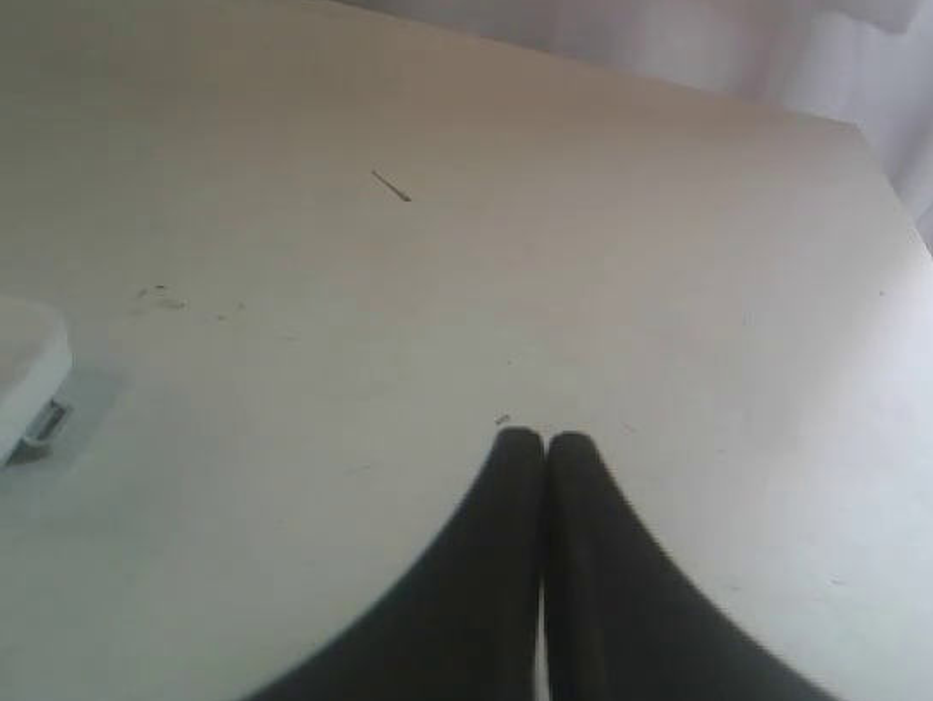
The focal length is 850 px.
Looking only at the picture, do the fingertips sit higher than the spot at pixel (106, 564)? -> yes
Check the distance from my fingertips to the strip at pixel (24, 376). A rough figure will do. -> around 9 inches
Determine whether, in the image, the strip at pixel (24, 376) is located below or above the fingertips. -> above
